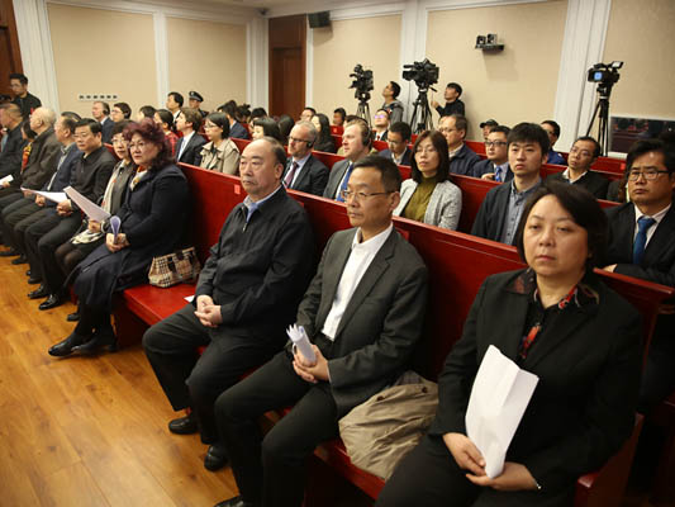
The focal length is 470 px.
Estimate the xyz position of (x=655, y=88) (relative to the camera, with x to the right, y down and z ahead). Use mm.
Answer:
(3298, -1713, 4794)

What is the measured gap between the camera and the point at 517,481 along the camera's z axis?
107 cm

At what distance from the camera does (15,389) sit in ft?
7.48

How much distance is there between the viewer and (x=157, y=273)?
2.49m

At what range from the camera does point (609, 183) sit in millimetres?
3086

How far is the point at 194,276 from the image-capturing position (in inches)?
102

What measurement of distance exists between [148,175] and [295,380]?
62.0 inches

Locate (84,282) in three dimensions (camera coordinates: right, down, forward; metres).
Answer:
(-1.29, 0.15, 2.43)

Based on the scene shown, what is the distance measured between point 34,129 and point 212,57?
5571 millimetres

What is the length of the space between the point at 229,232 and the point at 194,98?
21.3 ft

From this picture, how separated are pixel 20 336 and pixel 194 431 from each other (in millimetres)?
1444

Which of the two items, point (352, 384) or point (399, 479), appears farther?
point (352, 384)

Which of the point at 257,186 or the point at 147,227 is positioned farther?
the point at 147,227

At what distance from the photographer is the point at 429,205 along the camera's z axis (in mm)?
2428

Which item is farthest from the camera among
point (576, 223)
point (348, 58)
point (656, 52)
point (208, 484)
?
point (348, 58)

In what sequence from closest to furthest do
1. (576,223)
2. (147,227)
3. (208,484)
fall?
(576,223) → (208,484) → (147,227)

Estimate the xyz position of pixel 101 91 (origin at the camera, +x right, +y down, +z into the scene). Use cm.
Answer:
(-401, -275, 812)

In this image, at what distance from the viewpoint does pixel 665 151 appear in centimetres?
180

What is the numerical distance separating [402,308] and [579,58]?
513cm

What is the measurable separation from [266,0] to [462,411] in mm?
8935

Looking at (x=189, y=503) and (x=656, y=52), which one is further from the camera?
(x=656, y=52)

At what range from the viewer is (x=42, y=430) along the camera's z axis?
2.01 m

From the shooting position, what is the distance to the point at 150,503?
1.66m
